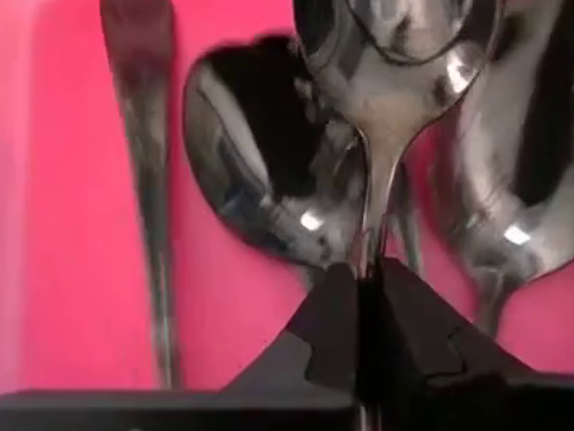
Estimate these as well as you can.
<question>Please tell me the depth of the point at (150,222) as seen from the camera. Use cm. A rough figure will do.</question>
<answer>13 centimetres</answer>
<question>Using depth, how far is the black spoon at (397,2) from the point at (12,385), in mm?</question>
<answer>126 millimetres</answer>
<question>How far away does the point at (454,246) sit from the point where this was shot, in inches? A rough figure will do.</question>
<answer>5 inches</answer>
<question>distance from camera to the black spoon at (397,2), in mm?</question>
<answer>95 millimetres</answer>
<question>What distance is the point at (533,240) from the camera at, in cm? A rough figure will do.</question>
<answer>12 centimetres</answer>
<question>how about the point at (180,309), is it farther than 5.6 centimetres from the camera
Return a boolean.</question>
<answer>true</answer>
